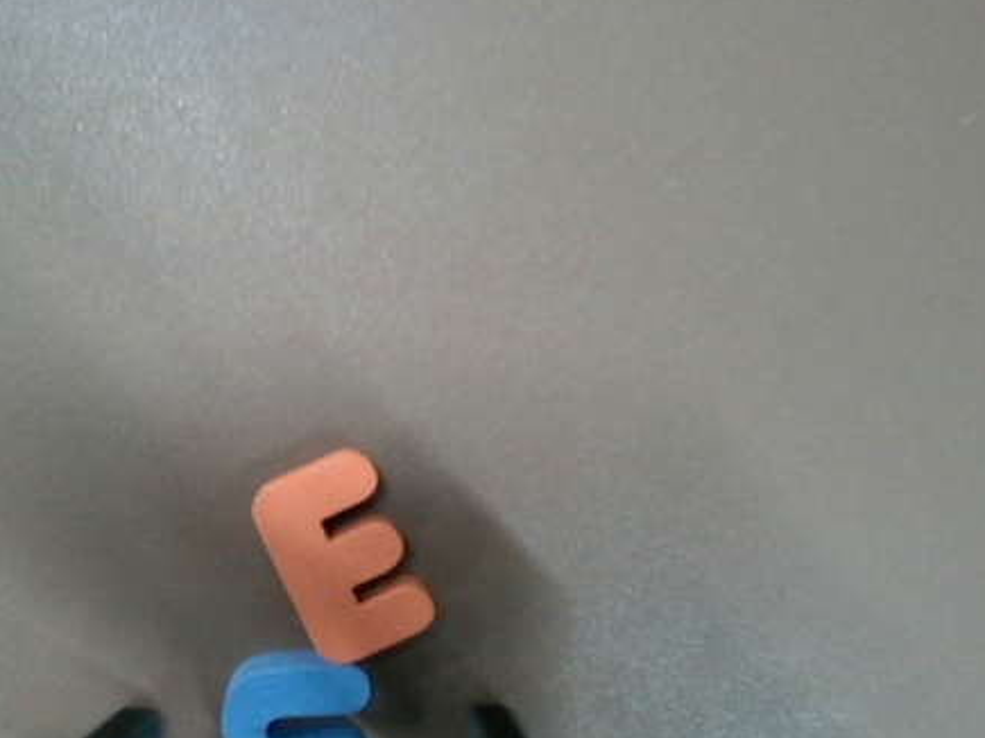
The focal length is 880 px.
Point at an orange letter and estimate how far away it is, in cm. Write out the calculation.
Location: (322, 567)
Edge pixels: (301, 466), (385, 647)
Size in the image = sqrt((385 - 301)^2 + (647 - 466)^2) = 200 px
Actual size ≈ 3.2 cm
Depth = focal length * actual size / size in the image = 880 * 3.2 / 200 = 14.1 cm
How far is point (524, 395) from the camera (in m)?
0.14
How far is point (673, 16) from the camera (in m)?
0.14
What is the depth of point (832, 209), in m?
0.14
